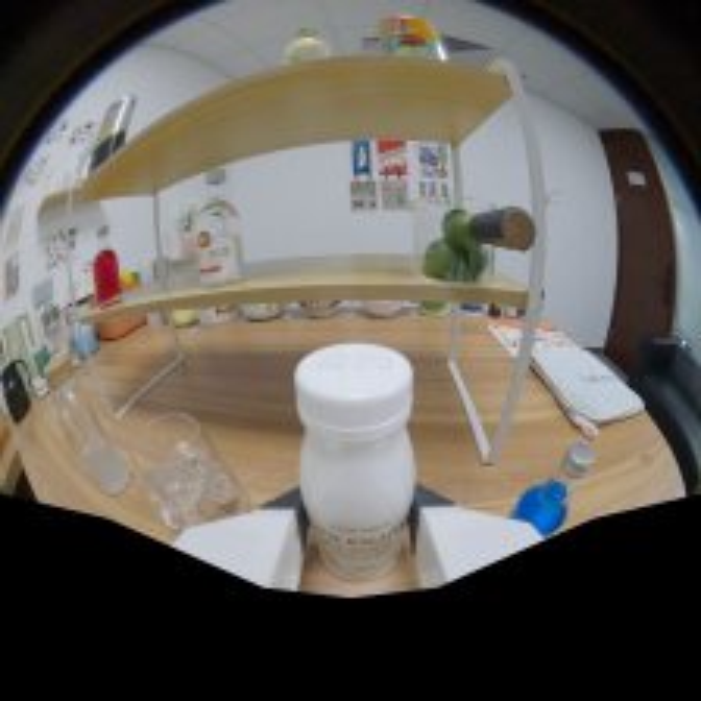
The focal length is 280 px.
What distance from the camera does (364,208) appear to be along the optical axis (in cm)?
175.1

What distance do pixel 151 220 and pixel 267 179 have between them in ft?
3.353

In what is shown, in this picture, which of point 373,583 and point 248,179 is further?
point 248,179

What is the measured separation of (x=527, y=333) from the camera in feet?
0.517

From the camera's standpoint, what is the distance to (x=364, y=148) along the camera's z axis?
5.078 ft

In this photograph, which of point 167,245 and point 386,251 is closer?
point 167,245

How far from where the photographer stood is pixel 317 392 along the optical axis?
7.7 centimetres

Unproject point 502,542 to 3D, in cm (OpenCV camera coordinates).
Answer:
(4.6, 5.7, 5.7)

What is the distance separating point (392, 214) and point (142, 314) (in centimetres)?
188.7

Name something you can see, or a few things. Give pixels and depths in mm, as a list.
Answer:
- white bottle (355, 455): 80 mm
- wooden table (427, 420): 284 mm

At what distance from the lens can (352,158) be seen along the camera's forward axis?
1591 millimetres

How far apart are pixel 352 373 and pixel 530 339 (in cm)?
14.5

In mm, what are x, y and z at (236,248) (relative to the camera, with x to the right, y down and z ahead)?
(-88, -80, 187)

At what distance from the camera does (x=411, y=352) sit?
1.448 feet

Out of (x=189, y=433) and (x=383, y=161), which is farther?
(x=383, y=161)

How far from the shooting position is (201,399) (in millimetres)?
333

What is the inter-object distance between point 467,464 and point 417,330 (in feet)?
1.125

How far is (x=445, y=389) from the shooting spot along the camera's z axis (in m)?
0.336
